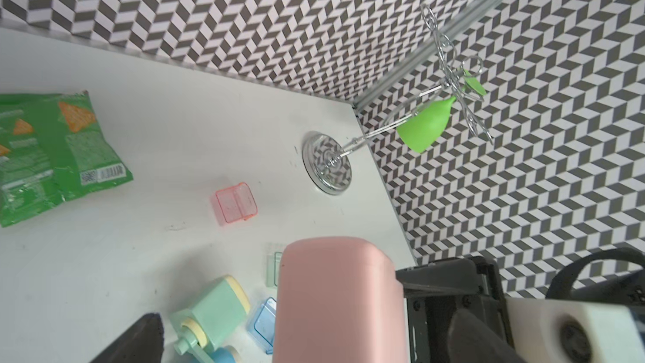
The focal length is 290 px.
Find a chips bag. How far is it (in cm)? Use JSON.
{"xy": [46, 152], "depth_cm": 34.2}
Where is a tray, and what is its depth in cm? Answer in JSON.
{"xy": [236, 203], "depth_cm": 52.7}
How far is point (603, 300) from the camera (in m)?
0.141
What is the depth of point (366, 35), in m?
0.710
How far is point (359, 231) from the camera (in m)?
0.729
